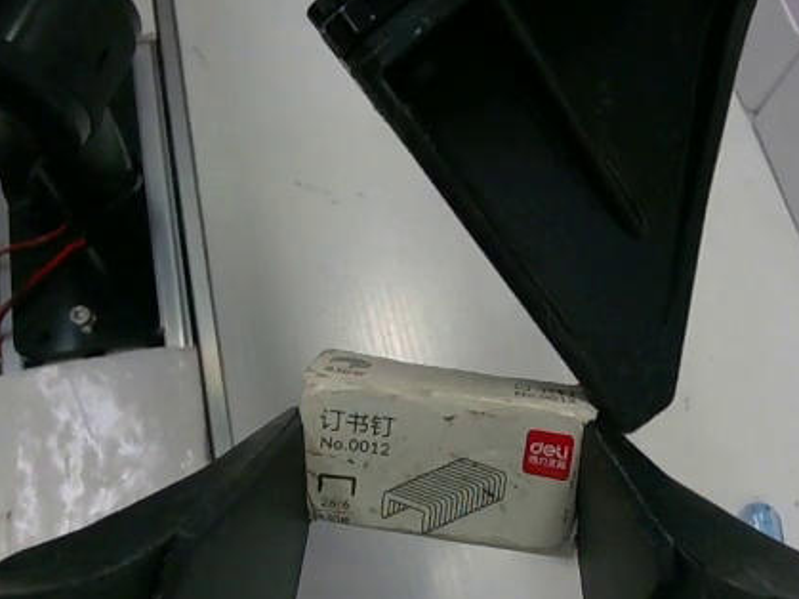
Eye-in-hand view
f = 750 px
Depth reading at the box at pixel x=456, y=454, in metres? 0.133
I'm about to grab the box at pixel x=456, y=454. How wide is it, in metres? 0.030
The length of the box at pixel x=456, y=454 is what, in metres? 0.049
